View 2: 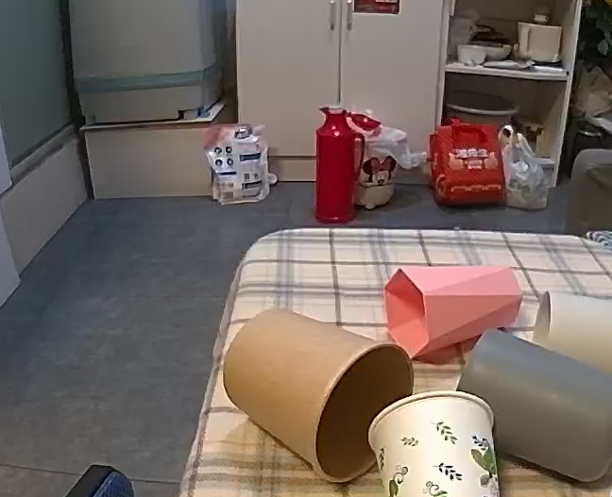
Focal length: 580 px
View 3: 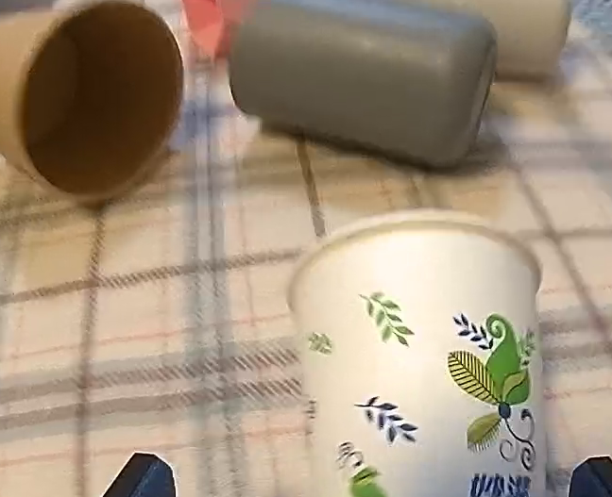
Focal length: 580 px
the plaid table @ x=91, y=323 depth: 21 cm.
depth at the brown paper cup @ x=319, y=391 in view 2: 30 cm.
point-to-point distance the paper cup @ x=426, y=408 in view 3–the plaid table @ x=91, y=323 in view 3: 14 cm.
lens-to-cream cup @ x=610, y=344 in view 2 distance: 35 cm.
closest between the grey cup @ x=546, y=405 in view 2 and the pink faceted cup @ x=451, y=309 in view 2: The grey cup.
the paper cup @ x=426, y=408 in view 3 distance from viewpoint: 12 cm.
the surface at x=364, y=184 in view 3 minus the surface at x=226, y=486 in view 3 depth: 9 cm.
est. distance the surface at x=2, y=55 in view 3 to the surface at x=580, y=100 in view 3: 29 cm.
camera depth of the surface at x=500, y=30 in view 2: 205 cm.
